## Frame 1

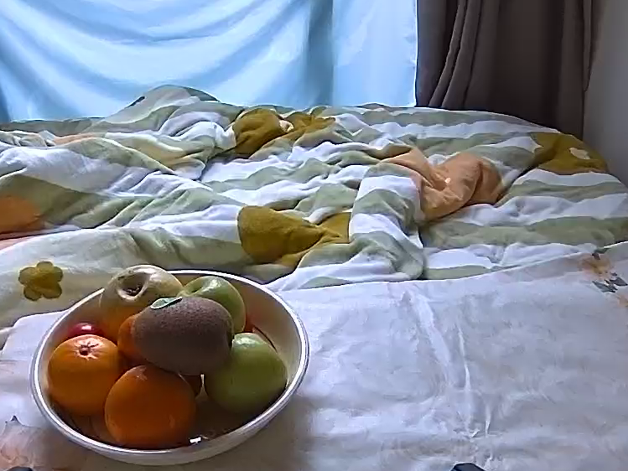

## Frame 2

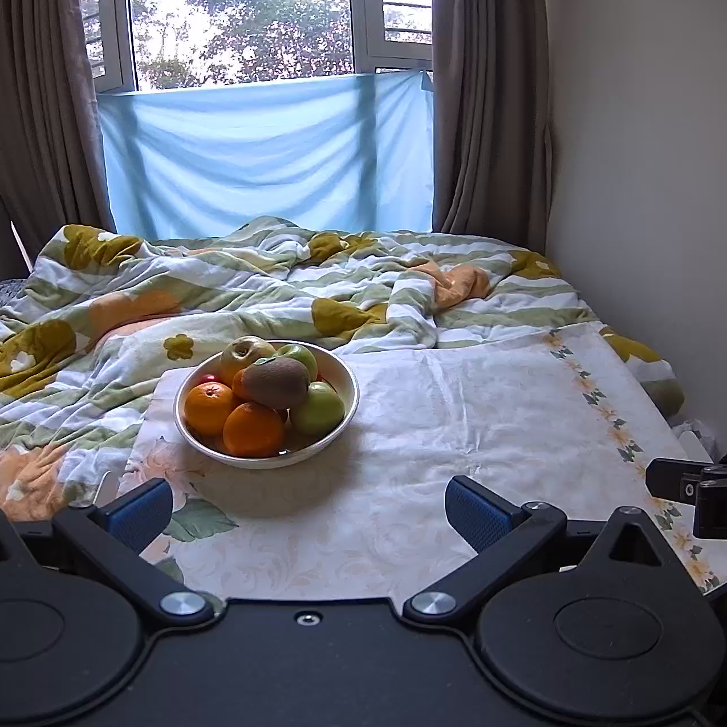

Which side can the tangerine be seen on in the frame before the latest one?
Left.

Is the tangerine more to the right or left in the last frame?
Left.

